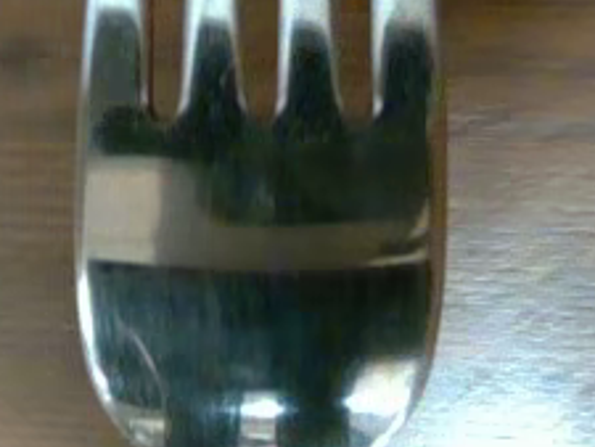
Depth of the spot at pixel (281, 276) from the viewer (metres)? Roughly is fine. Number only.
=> 0.06
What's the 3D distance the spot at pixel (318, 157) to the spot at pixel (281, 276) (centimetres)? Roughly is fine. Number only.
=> 1
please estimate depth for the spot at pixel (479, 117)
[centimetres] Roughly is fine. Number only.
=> 8
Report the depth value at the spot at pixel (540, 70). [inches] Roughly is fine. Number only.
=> 3
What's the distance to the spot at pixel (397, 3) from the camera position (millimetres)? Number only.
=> 65
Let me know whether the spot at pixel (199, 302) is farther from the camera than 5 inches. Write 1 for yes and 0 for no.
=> 0
